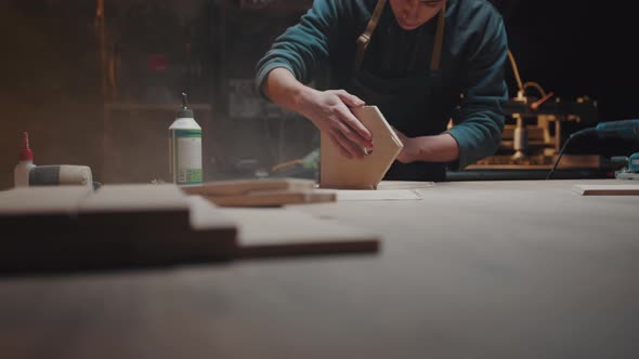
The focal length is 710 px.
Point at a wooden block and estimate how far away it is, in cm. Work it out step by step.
Position in the image: (296, 234)
Edges: (222, 212), (379, 243)
Size in pixels = √((379 - 222)² + (243 - 212)²) = 160 px
Physical size ≈ 20.3 cm
Distance = focal length · physical size / size in pixels = 710 · 20.3 / 160 = 90.1 cm
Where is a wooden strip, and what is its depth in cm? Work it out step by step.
Position in the image: (273, 198)
Edges: (209, 200), (335, 196)
Size in pixels = √((335 - 209)² + (200 - 196)²) = 126 px
Physical size ≈ 20.2 cm
Distance = focal length · physical size / size in pixels = 710 · 20.2 / 126 = 113.8 cm
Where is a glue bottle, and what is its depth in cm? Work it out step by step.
Position in the image: (185, 147)
Edges: (183, 93), (186, 184)
Size in pixels = √((186 - 183)² + (184 - 93)²) = 91 px
Physical size ≈ 19.6 cm
Distance = focal length · physical size / size in pixels = 710 · 19.6 / 91 = 152.9 cm
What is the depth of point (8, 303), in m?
0.767
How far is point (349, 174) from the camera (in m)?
1.590
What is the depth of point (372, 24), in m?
2.267
